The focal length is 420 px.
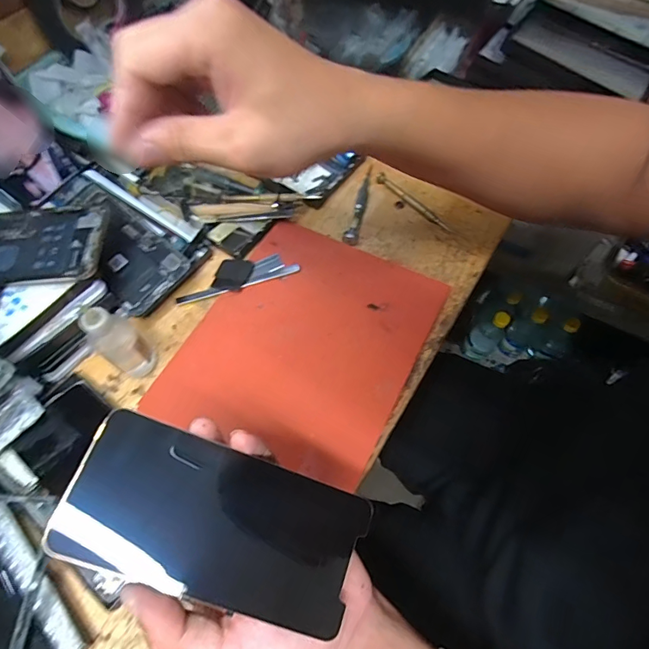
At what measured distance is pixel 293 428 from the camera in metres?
0.367

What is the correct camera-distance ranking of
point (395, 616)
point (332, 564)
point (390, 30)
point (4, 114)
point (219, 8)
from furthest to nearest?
point (390, 30), point (4, 114), point (395, 616), point (332, 564), point (219, 8)

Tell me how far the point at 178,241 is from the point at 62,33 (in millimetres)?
290

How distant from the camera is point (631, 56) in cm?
49.2

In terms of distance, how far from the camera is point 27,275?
35.5cm

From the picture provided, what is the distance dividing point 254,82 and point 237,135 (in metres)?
0.025

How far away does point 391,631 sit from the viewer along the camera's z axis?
0.248m

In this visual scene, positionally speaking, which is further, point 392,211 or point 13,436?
point 392,211

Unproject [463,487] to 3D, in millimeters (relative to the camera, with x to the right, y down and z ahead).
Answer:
(157, 184, 478)

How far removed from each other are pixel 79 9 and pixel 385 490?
673 millimetres

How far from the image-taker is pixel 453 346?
101.5cm

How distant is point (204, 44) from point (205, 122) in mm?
34

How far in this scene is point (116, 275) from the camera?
414mm

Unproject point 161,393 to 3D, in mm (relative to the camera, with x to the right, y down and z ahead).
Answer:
(-146, 62, 379)

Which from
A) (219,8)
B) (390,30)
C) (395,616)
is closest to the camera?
(219,8)

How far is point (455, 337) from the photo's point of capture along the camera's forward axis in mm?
1011

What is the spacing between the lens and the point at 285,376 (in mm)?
389

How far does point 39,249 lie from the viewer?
0.364 meters

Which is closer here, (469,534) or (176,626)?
(176,626)

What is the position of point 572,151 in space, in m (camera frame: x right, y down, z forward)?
(0.156, -0.109, 0.268)

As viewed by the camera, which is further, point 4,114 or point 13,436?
point 4,114

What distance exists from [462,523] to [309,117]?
415 millimetres

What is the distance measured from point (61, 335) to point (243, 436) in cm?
23.5
